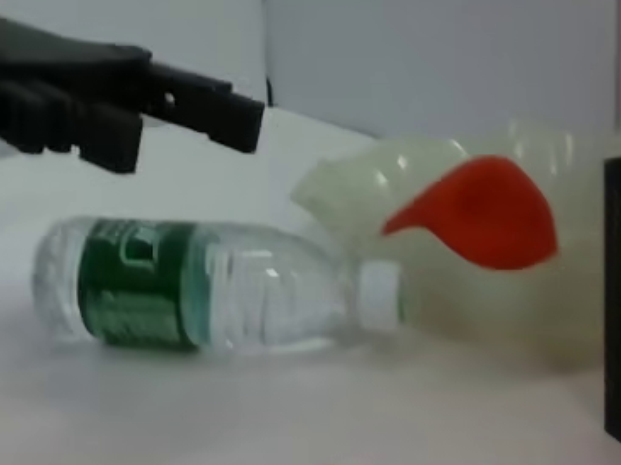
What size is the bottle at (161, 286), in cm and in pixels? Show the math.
Real span ≈ 17.4 cm
Edge pixels: (32, 281), (397, 296)
Apparent span = √((397 − 32)² + (296 − 281)²) = 365 px
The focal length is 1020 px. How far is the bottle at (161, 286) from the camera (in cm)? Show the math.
Depth = focal length × real span ÷ apparent span = 1020 × 17.4 ÷ 365 = 48.6 cm
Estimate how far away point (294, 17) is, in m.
0.937
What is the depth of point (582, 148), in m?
0.604
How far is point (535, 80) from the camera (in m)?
0.683
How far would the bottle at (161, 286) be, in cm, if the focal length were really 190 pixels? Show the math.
Depth = focal length × real span ÷ apparent span = 190 × 17.4 ÷ 365 = 9.1 cm
